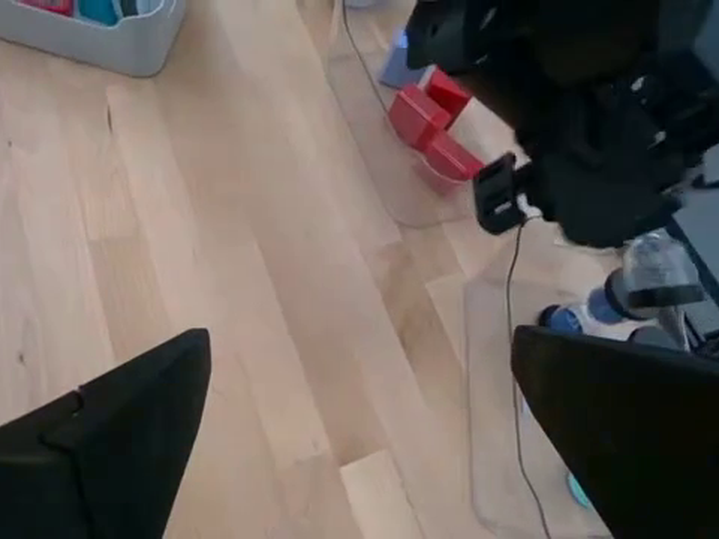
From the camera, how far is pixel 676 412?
0.07 m

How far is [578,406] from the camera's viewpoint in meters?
0.09

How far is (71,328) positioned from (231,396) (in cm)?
13.9

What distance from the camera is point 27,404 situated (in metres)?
0.34

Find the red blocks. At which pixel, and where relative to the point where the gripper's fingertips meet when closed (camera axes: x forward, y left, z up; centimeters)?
(433,122), offset (38.9, -7.2, 16.8)

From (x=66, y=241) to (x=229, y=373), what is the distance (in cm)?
18.0

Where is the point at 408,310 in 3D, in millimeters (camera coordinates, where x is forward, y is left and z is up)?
(462, -45, -39)

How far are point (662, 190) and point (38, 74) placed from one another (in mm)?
526

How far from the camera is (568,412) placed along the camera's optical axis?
0.300 feet

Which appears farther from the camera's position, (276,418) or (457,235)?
(457,235)

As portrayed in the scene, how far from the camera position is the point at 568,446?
92 millimetres

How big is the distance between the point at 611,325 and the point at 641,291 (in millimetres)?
74

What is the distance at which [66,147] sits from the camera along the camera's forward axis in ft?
1.40

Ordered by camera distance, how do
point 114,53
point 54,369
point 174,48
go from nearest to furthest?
1. point 54,369
2. point 114,53
3. point 174,48

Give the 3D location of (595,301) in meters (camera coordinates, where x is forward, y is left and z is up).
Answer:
(0.426, -0.198, -0.027)

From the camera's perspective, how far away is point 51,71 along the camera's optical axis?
0.45 metres

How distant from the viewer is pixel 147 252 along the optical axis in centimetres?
41.2

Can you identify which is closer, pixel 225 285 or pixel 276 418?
pixel 276 418
